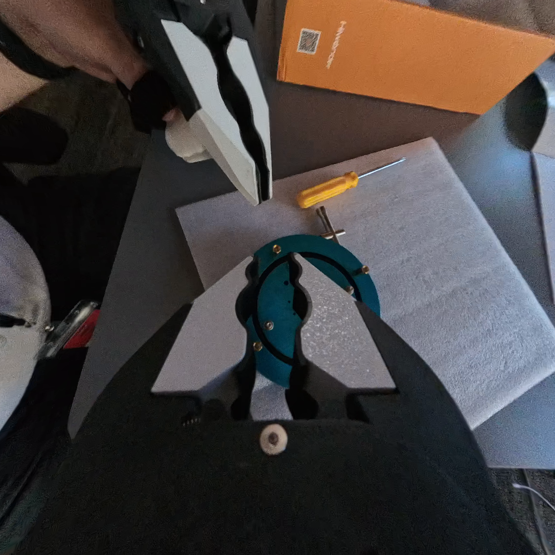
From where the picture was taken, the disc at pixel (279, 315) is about 6.4 in away.
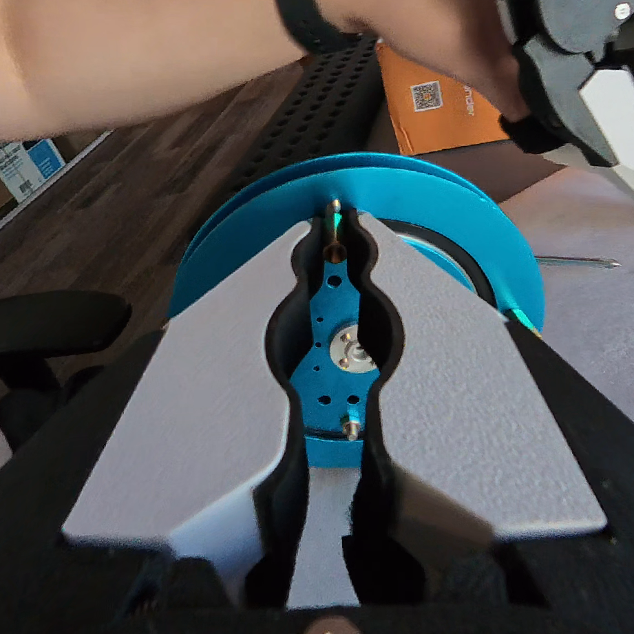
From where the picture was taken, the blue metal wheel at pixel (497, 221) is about 6.1 in away.
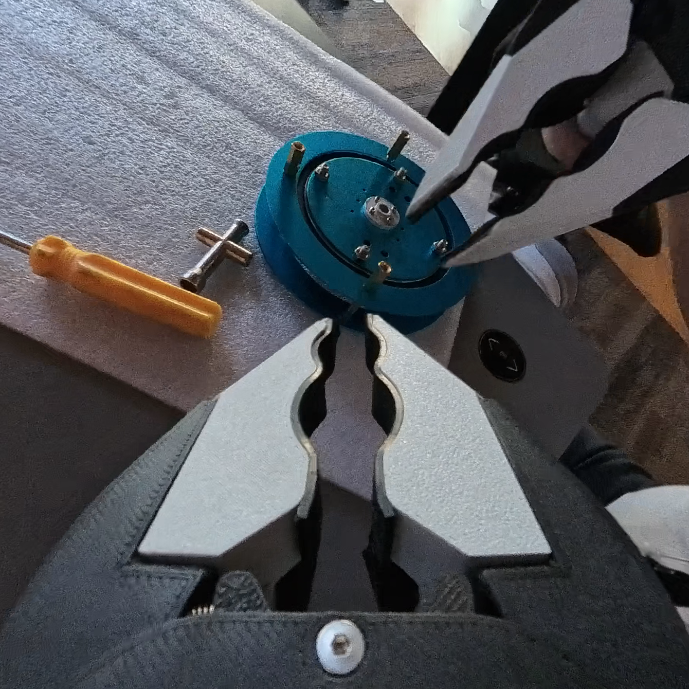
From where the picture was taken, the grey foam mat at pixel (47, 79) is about 8.2 in away.
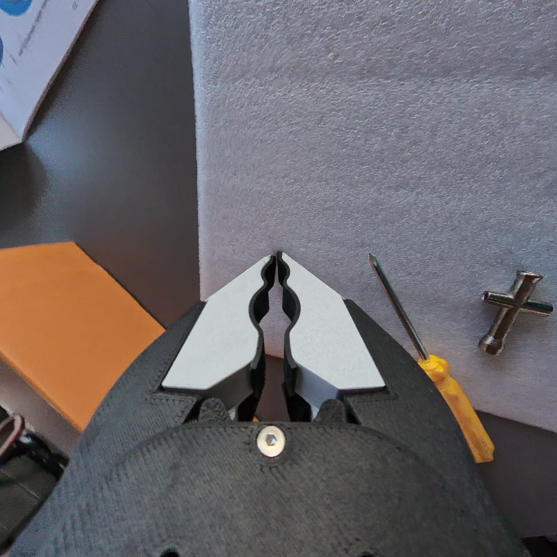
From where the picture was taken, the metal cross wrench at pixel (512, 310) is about 4.7 in away.
